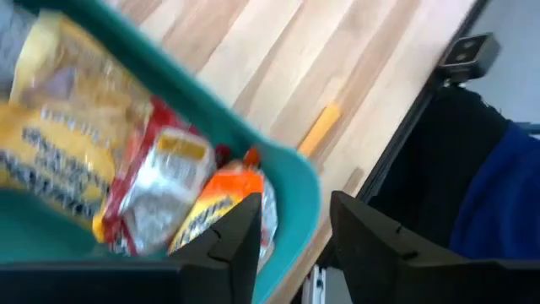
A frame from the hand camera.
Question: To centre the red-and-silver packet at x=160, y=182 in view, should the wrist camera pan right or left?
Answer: left

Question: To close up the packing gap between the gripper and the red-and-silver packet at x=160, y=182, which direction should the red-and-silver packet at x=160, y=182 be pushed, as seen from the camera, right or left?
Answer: right

